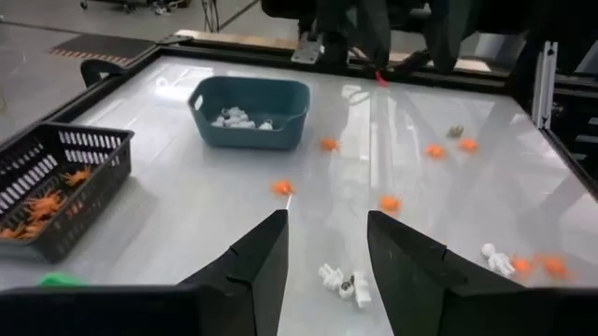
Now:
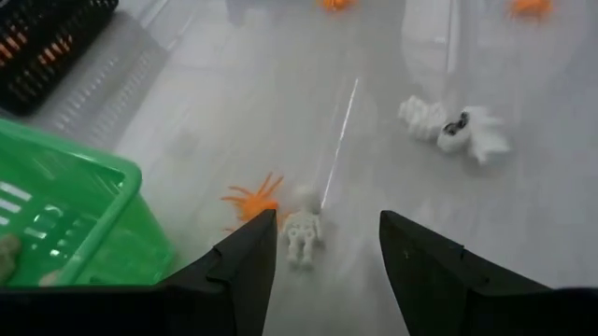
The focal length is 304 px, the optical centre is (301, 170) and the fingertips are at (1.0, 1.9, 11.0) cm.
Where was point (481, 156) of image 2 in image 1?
[359, 303]
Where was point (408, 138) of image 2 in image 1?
[323, 289]
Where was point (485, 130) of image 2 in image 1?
[361, 289]
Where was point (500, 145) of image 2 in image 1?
[367, 298]
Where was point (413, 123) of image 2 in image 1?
[325, 281]
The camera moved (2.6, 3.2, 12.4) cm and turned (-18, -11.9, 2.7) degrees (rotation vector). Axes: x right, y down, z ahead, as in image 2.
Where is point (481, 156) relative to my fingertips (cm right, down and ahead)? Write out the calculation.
Match in image 1: (359, 303)
Lens distortion: small
With the camera's turn undone = (359, 303) rotated by (18, 11.9, -2.7) degrees = (425, 200)
Shift in x = 425 - 481 = -56 px
Pixels from centre = 425 - 301 = 124 px
Depth = (focal length * move right - pixels from centre * move ahead) / shift = (304 * 2.6 - 124 * 12.4) / (-56) = (790.4 - 1537.6) / (-56) = -747.2 / (-56) = 13.3 cm
Right of the camera = (x - centre x) * depth / focal length = (481 - 301) * 13.3 / 304 = 7.9 cm
Down from the camera = (y - centre y) * depth / focal length = (156 - 170) * 13.3 / 304 = -0.6 cm
Offset = (right, down, depth) - fingertips = (7.9, -0.6, 13.3) - (1.0, 1.9, 11.0) = (6.9, -2.5, 2.3) cm
Between the fingers? no
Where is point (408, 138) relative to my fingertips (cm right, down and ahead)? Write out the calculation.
Match in image 1: (323, 289)
Lens distortion: small
With the camera's turn undone = (323, 289) rotated by (18, 11.9, -2.7) degrees = (388, 187)
Shift in y = 187 - 138 = 49 px
Pixels from centre = 187 - 170 = 17 px
Depth = (focal length * move down - pixels from centre * move ahead) / shift = (304 * 3.2 - 17 * 12.4) / 49 = (972.8 - 210.8) / 49 = 762 / 49 = 15.6 cm
Right of the camera = (x - centre x) * depth / focal length = (408 - 301) * 15.6 / 304 = 5.5 cm
Down from the camera = (y - centre y) * depth / focal length = (138 - 170) * 15.6 / 304 = -1.6 cm
Offset = (right, down, depth) - fingertips = (5.5, -1.6, 15.6) - (1.0, 1.9, 11.0) = (4.5, -3.5, 4.6) cm
Between the fingers? no
